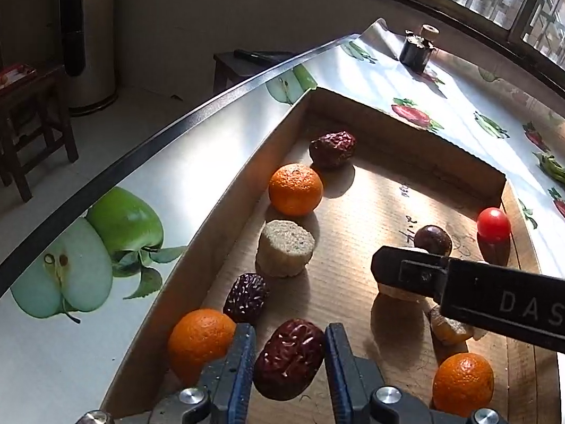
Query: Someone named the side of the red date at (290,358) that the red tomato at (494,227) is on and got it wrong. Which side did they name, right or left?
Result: left
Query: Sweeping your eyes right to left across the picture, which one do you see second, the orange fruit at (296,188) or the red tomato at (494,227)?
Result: the orange fruit
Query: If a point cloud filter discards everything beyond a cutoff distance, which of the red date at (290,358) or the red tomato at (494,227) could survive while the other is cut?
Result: the red date
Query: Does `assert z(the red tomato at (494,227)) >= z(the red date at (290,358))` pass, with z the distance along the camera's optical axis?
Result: yes
